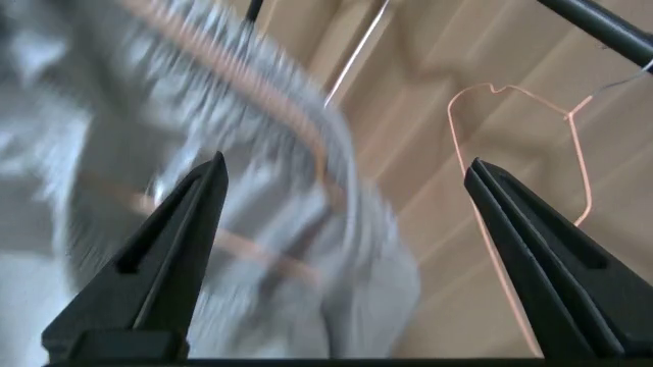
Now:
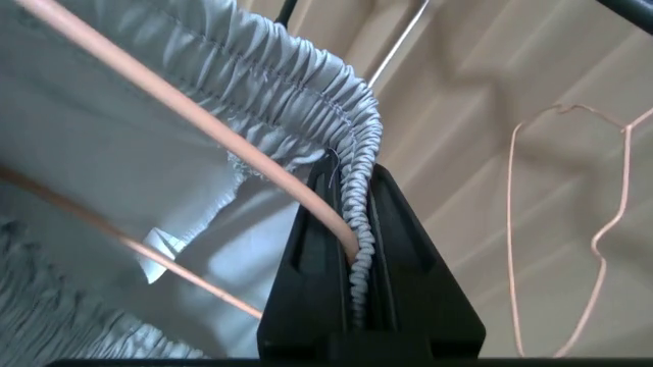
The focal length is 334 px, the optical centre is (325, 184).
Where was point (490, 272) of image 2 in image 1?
[459, 255]
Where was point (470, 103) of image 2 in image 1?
[434, 95]
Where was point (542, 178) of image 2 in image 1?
[502, 164]
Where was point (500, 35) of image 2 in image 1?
[458, 30]
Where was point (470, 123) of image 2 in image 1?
[435, 114]
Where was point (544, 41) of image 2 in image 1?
[497, 35]
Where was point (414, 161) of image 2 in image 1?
[385, 153]
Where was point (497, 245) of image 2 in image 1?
[465, 229]
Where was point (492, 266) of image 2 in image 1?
[461, 249]
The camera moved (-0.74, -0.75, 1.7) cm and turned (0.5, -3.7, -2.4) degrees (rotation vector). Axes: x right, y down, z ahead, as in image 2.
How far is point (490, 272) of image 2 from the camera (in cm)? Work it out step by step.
Same point in image 1: (459, 255)
Lens distortion: small
Without the rotation = (459, 255) rotated by (-0.5, 3.7, 2.4) degrees = (482, 266)
Disparity in x = 482 − 490 = -8 px, too small to triangulate
Depth ≈ 65.6 cm
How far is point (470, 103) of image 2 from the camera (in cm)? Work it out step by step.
Same point in image 1: (434, 95)
Lens distortion: small
Without the rotation = (434, 95) rotated by (-0.5, 3.7, 2.4) degrees = (462, 101)
Disparity in x = 462 − 470 = -8 px, too small to triangulate
Depth ≈ 55.6 cm
